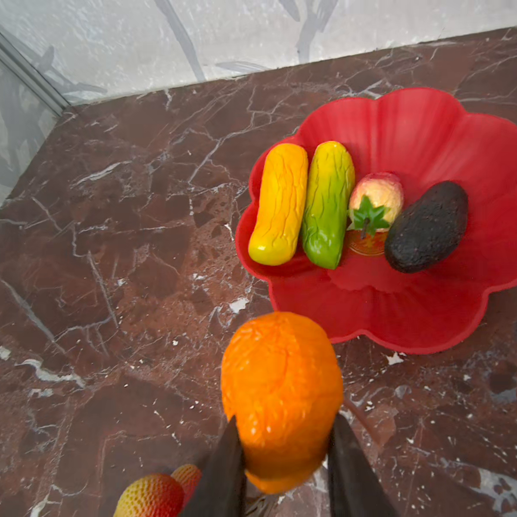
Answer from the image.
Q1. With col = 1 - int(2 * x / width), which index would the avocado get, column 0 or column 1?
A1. column 0

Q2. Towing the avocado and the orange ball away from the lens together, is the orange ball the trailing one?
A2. yes

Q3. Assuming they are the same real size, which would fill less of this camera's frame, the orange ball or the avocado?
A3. the avocado

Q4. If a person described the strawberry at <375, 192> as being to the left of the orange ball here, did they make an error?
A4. yes

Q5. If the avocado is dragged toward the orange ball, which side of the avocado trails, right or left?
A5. right

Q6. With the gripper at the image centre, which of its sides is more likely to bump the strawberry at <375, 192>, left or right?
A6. right

